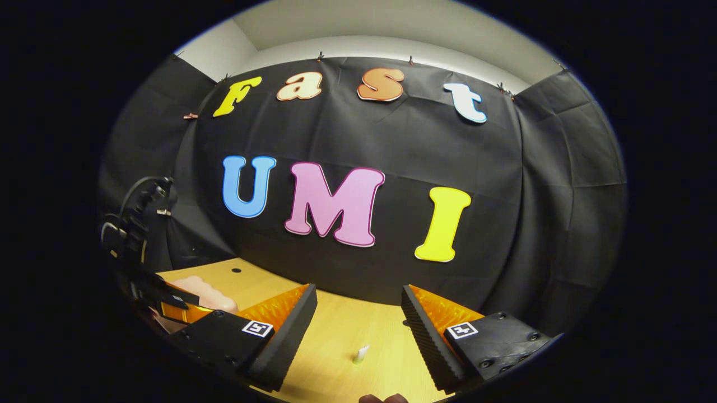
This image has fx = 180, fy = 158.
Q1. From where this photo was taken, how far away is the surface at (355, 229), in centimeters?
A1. 63.1 centimeters

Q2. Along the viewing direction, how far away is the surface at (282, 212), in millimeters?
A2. 676 millimeters

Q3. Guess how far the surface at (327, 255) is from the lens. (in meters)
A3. 0.665 meters

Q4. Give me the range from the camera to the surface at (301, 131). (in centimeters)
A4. 64.1 centimeters

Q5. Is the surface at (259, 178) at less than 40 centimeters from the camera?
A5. No

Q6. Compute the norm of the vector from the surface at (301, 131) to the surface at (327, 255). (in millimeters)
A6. 570 millimeters

